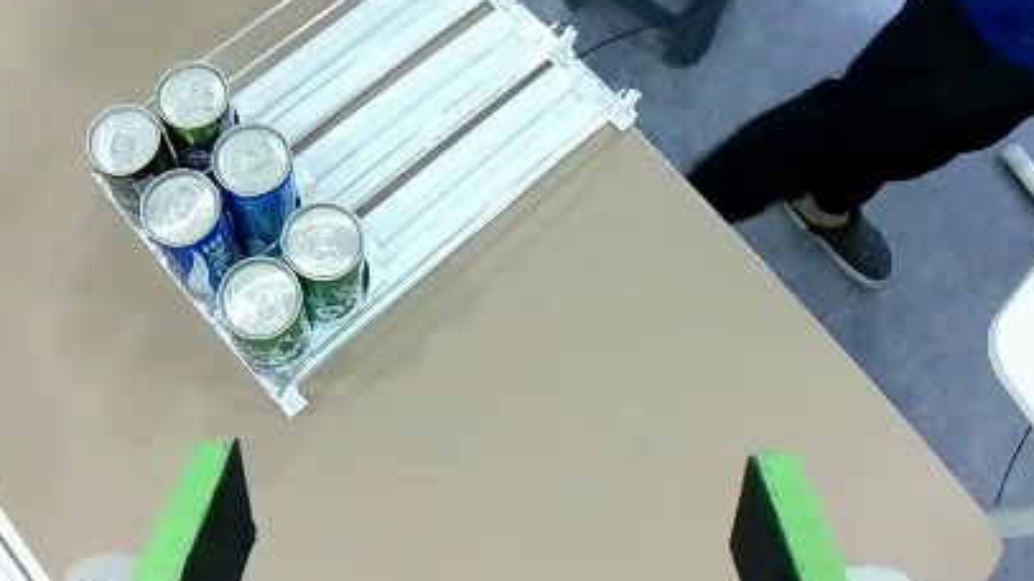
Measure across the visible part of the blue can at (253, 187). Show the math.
Actual size ≈ 4.2 cm
Edges: (224, 199), (290, 173)
Size in pixels = √((290 - 224)² + (199 - 173)²) = 71 px
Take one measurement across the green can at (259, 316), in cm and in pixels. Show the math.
Actual size ≈ 4.8 cm
Edges: (225, 325), (302, 306)
Size in pixels = √((302 - 225)² + (325 - 306)²) = 79 px
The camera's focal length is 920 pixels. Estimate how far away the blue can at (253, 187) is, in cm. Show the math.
Distance = focal length · actual size / size in pixels = 920 · 4.2 / 71 = 54.4 cm
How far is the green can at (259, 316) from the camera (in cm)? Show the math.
Distance = focal length · actual size / size in pixels = 920 · 4.8 / 79 = 55.9 cm
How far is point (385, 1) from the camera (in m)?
0.78
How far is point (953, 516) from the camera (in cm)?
68.6
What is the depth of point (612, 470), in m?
0.67
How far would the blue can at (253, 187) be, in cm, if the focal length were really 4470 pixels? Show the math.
Distance = focal length · actual size / size in pixels = 4470 · 4.2 / 71 = 264.4 cm
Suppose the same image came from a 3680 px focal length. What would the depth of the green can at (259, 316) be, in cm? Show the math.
Distance = focal length · actual size / size in pixels = 3680 · 4.8 / 79 = 223.6 cm
